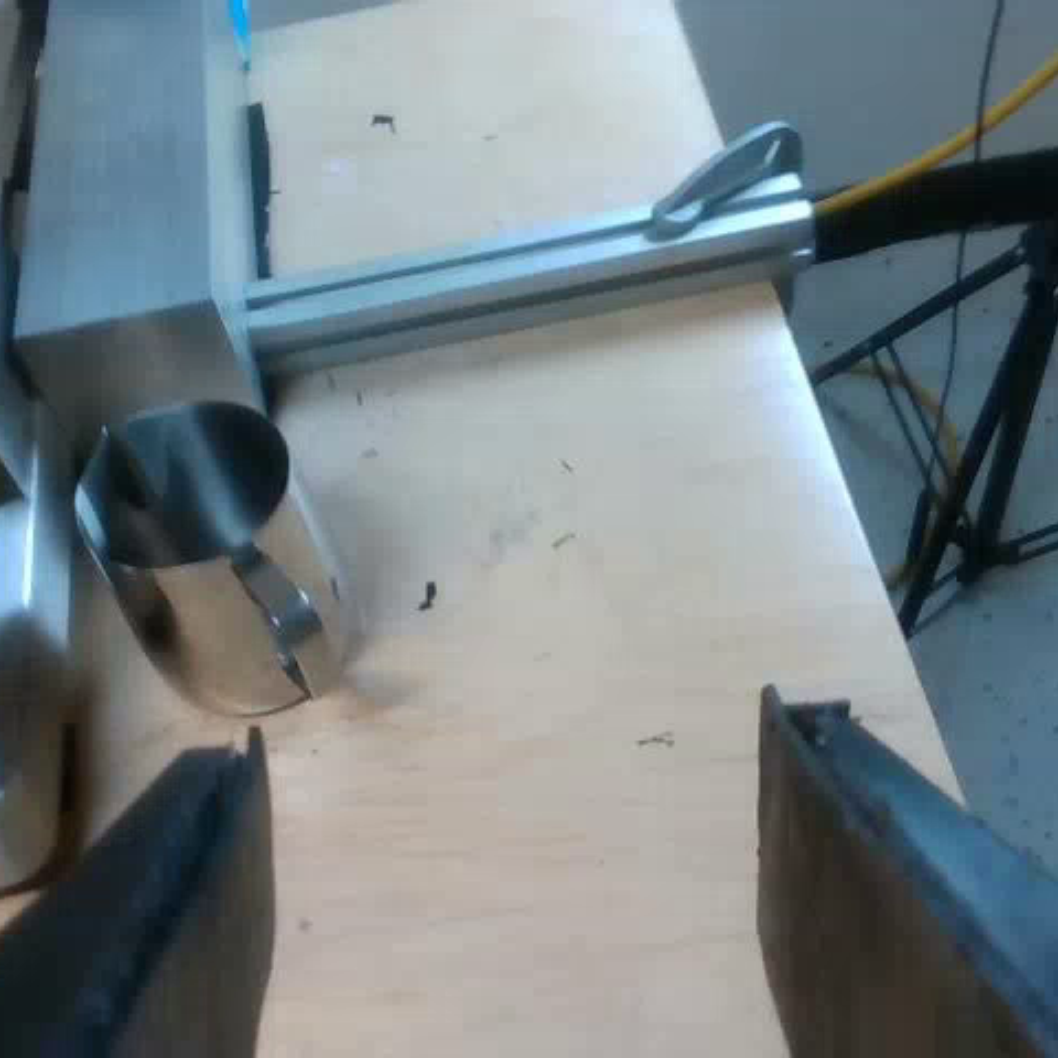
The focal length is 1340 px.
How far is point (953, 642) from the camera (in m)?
1.339
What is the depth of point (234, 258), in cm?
56.9
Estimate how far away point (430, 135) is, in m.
0.669
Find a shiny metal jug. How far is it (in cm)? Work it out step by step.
Position in the image: (245, 611)
Opposite edges: (154, 412), (269, 710)
Size in the image = sqrt((269 - 154)**2 + (710 - 412)**2) = 319 px
Actual size ~ 11.2 cm
Depth = focal length * actual size / size in the image = 1340 * 11.2 / 319 = 47.0 cm
